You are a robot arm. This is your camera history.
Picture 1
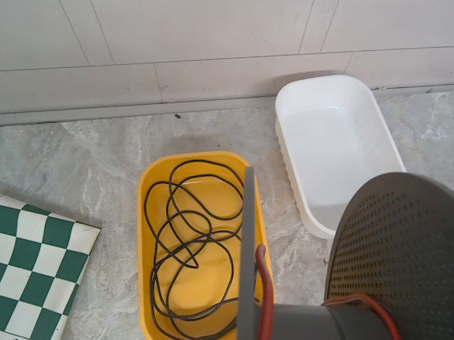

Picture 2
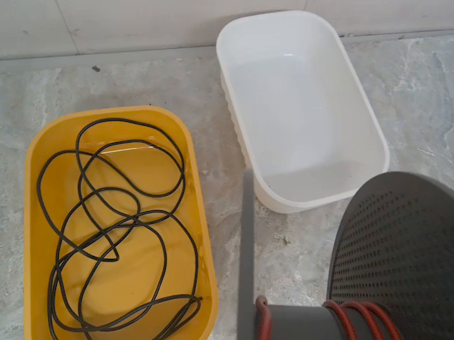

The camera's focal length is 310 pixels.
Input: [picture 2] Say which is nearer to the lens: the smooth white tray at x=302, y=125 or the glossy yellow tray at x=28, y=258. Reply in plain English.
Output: the glossy yellow tray
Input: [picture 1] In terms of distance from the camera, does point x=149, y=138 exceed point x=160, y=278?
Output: yes
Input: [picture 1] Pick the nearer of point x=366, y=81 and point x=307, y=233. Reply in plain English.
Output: Going with point x=307, y=233.
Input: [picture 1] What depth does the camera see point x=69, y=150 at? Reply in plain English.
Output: Looks like 51.3 cm.
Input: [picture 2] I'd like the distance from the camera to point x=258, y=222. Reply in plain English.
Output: It's 37.3 cm away.
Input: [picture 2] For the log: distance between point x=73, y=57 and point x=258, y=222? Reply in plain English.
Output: Somewhere around 33.4 cm.
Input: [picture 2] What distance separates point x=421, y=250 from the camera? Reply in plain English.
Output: Estimated at 10.0 cm.
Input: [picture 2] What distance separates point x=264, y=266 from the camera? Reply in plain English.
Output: Estimated at 35.2 cm.
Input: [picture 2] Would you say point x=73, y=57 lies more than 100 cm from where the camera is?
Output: no
